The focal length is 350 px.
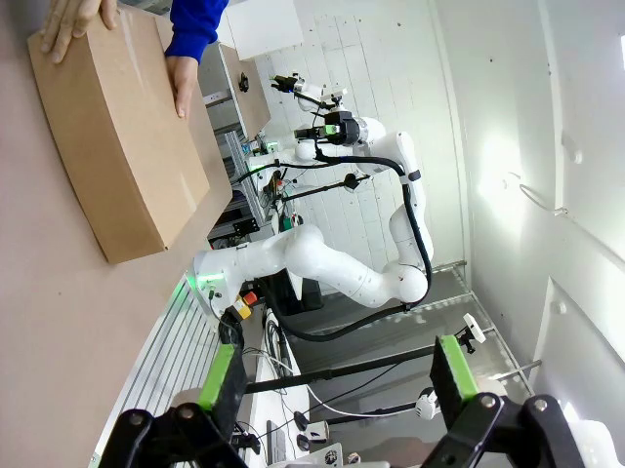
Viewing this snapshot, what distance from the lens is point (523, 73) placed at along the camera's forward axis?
193.0cm

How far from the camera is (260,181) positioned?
6.654 feet

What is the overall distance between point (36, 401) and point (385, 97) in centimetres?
313.9

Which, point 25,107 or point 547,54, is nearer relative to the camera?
point 25,107

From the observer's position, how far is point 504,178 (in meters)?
2.60

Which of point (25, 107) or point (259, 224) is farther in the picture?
point (259, 224)

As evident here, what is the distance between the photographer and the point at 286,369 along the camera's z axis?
4.258 feet

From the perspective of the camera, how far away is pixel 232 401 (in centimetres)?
11.6

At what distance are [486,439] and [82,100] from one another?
0.47m

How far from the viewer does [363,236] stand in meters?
3.60

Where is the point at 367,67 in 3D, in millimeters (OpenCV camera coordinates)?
(469, -1477, 2787)

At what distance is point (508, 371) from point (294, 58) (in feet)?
11.25

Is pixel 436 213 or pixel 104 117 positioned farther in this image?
pixel 436 213

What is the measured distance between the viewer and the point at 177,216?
1.573 feet

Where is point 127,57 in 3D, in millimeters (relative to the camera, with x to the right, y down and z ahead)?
(-258, -254, 401)

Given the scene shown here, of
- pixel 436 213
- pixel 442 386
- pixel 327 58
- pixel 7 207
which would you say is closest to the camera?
pixel 442 386

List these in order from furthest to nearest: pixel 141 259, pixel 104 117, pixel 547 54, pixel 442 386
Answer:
pixel 547 54
pixel 141 259
pixel 104 117
pixel 442 386

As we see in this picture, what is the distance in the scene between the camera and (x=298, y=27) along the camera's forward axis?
1.82 m

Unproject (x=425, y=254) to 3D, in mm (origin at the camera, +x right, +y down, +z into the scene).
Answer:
(322, 45, 983)

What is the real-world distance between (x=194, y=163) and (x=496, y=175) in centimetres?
279.0

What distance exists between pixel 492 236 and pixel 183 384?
304.7 cm

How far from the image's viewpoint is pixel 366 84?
285.4 cm

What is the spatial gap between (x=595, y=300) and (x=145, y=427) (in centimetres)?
253.2
